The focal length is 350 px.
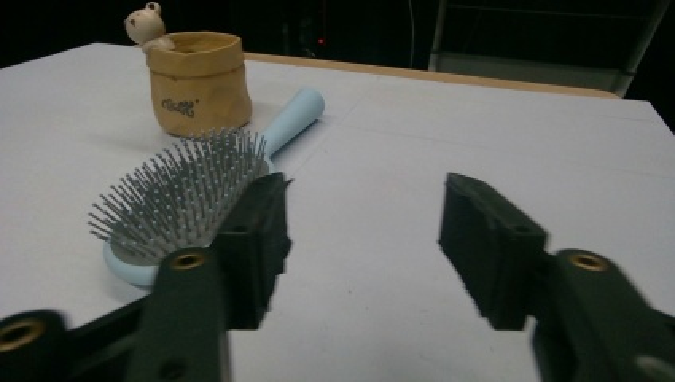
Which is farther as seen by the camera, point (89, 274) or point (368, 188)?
point (368, 188)

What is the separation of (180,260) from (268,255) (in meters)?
0.019

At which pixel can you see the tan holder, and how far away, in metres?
[199,85], 0.271 metres

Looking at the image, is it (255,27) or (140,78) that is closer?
(140,78)

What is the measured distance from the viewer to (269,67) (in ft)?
1.540

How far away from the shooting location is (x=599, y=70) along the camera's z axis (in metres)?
1.370

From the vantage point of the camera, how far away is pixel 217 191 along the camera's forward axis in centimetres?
17.1

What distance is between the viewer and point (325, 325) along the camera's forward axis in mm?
158

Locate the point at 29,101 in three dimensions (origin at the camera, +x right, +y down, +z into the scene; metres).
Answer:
(-0.344, -0.101, 0.385)

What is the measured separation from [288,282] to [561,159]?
22.7cm

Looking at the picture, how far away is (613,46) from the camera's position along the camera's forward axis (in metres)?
1.311

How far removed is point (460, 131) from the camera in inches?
12.16

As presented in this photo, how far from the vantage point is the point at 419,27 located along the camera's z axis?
60.96 inches

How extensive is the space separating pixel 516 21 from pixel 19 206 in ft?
5.496

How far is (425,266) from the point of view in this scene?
18.5cm

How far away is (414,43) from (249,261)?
1712 millimetres

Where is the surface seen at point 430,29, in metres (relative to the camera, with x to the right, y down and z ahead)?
(0.415, -0.716, 1.529)

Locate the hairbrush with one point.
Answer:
[179, 194]

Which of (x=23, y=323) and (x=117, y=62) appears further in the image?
(x=117, y=62)
